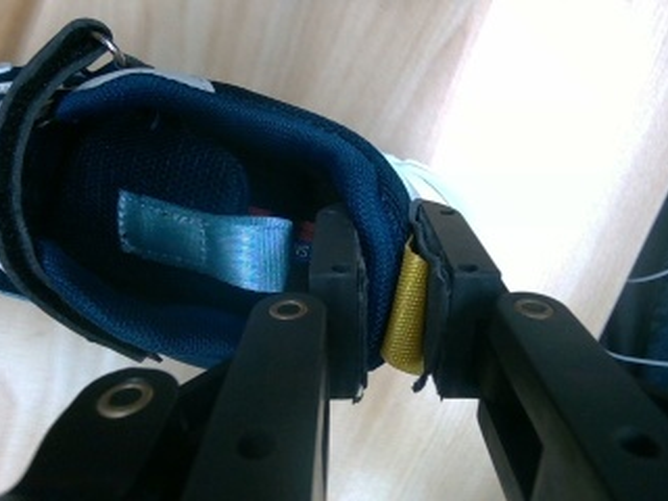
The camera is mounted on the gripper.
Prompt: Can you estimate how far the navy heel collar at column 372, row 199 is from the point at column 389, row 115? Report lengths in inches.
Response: I'd say 4.6 in.

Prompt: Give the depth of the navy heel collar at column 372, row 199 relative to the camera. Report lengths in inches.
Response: I'd estimate 4.1 in.

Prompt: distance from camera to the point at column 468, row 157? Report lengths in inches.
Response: That's 8.2 in.

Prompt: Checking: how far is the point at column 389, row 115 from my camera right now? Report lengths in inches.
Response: Estimated at 8.2 in.

